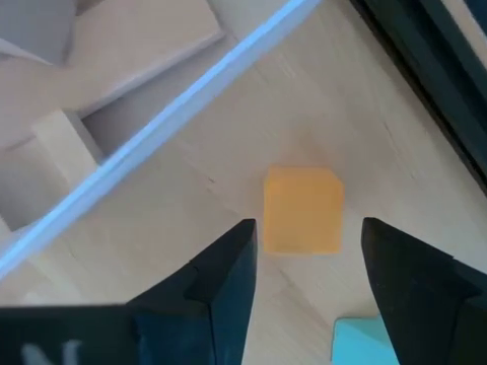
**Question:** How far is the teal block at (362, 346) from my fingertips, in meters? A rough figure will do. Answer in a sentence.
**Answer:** Distance from the claw tips to the teal block at (362, 346) is estimated at 0.09 meters.

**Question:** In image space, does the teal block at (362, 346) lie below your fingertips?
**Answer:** Yes.

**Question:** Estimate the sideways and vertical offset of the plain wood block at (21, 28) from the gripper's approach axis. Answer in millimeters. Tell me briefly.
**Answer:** It's 96 millimeters to the left and 66 millimeters up.

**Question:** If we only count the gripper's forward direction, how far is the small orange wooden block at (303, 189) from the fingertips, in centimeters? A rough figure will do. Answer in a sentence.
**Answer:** The approach-axis offset between the TCP and the small orange wooden block at (303, 189) is 3 centimeters.

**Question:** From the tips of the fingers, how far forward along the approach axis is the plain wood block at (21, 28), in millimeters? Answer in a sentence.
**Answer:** Along the tool axis, the plain wood block at (21, 28) sits beyond the tool tip by 25 millimeters.

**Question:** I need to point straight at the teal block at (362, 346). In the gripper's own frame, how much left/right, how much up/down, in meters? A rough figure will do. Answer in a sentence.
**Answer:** It's 0.03 meters to the right and 0.08 meters down in the gripper's frame.

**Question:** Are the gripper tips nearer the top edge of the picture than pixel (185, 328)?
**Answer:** Yes.

